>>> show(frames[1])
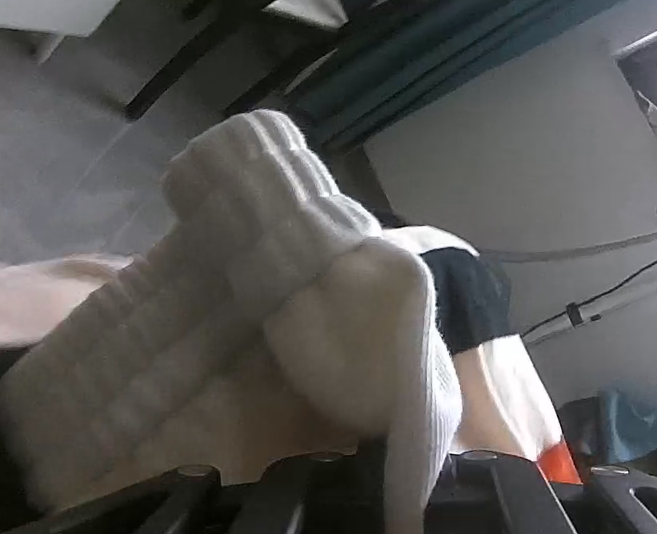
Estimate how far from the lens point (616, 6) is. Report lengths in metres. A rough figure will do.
1.4 m
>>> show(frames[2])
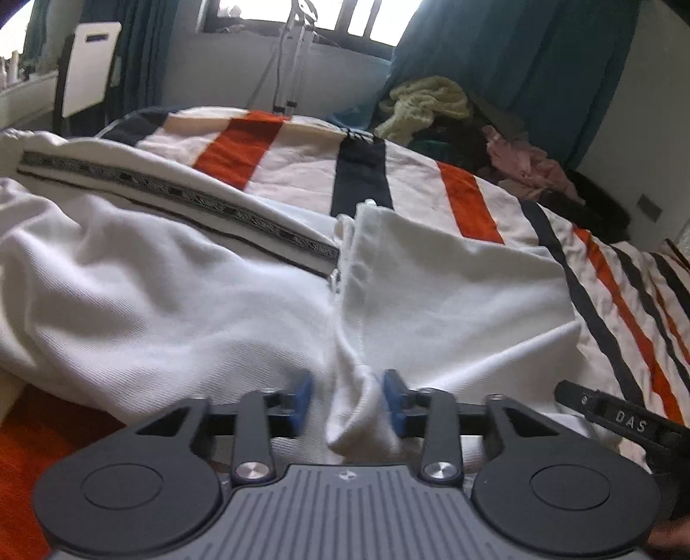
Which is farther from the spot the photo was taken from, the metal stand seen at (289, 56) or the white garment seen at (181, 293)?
the metal stand
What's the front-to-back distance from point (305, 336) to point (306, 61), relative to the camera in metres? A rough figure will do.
1.1 m
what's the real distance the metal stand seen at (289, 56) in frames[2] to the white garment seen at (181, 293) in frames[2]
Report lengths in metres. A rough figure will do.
1.6 m
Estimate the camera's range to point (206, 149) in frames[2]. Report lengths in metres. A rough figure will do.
0.4 m
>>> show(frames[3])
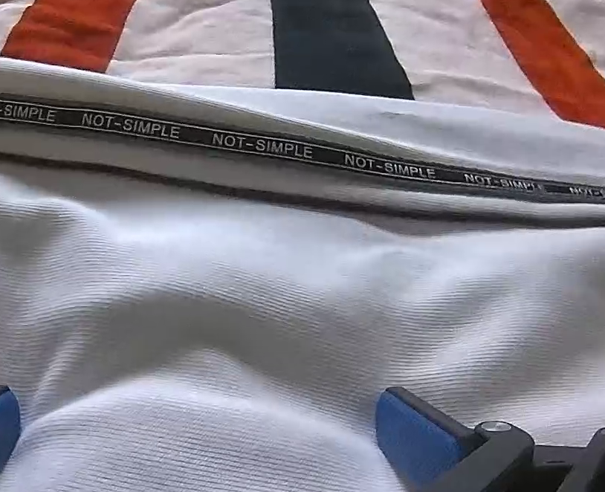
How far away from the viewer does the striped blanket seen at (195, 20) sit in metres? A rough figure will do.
0.4 m
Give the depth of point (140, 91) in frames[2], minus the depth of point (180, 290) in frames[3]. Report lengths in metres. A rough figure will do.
1.0 m
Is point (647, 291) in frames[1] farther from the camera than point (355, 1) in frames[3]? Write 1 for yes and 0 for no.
1
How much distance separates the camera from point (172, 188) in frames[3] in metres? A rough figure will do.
0.2 m
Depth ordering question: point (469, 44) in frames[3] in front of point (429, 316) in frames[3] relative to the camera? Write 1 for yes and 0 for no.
0
